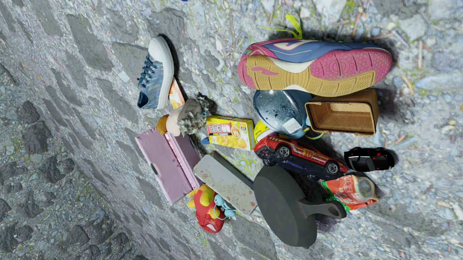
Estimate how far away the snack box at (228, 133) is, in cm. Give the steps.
Opposite edges: (201, 140), (253, 148)
Actual span ≈ 13.7 cm
Apparent span = √((253 − 201)² + (148 − 140)²) = 53 px
Focal length ≈ 330 px
Depth = focal length × actual span / apparent span = 330 × 13.7 / 53 = 85.3 cm
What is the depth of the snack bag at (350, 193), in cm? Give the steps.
Opposite edges: (326, 198), (374, 186)
Actual span ≈ 10.8 cm
Apparent span = √((374 − 326)² + (198 − 186)²) = 49 px
Depth = focal length × actual span / apparent span = 330 × 10.8 / 49 = 72.7 cm
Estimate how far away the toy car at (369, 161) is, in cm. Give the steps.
Opposite edges: (344, 159), (394, 159)
Actual span ≈ 9.3 cm
Apparent span = 394 − 344 = 50 px
Depth = focal length × actual span / apparent span = 330 × 9.3 / 50 = 61.4 cm
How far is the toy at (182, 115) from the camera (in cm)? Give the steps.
Opposite edges: (161, 134), (212, 100)
Actual span ≈ 16.2 cm
Apparent span = √((212 − 161)² + (134 − 100)²) = 61 px
Depth = focal length × actual span / apparent span = 330 × 16.2 / 61 = 87.6 cm
